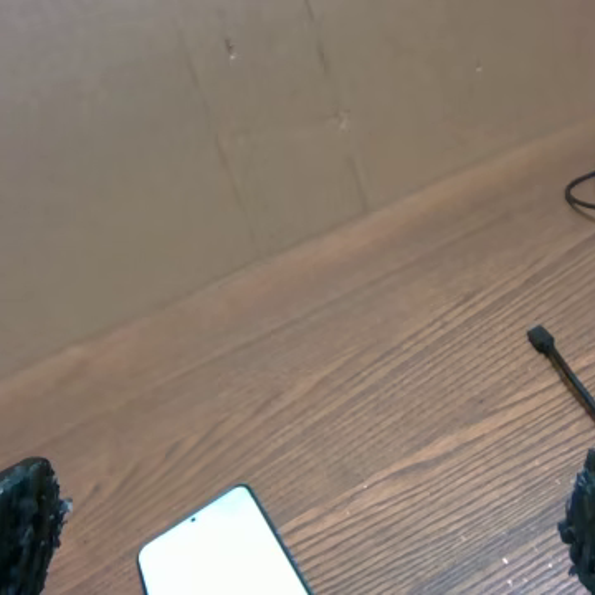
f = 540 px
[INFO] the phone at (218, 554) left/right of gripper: Left
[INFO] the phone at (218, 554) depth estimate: 0.292m
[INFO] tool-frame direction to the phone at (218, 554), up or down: Down
